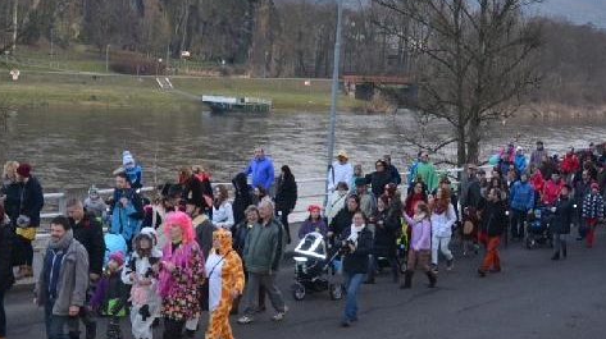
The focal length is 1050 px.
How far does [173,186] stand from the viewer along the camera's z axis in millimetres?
13059

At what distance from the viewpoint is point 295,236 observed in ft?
62.8

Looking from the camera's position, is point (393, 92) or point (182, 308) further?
point (393, 92)

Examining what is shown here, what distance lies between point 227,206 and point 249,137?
47655 millimetres

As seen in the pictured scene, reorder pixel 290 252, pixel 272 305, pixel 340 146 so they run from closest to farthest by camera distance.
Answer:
pixel 272 305 → pixel 290 252 → pixel 340 146

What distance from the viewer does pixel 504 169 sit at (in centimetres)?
2350

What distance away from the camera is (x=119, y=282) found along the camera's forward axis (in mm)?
12068

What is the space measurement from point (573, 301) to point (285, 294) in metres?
4.10

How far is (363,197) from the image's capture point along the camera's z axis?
615 inches

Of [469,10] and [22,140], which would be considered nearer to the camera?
[469,10]

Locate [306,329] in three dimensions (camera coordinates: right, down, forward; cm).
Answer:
(3, 192, 1282)

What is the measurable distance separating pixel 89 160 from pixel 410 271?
30581 millimetres

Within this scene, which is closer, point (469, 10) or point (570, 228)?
point (570, 228)

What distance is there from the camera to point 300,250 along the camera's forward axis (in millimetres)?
14883

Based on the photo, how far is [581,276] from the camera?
57.5 ft

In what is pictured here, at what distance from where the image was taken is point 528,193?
20169mm

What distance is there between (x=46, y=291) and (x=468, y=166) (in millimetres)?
11740

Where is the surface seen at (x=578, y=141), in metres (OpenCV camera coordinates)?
(16.34, -1.75, 64.61)

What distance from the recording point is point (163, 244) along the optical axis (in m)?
10.4

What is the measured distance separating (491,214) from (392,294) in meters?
3.03

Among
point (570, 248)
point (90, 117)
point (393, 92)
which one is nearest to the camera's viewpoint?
point (570, 248)

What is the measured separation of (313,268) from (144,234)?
457cm

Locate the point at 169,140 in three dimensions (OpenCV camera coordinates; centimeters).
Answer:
(-743, -163, 5809)
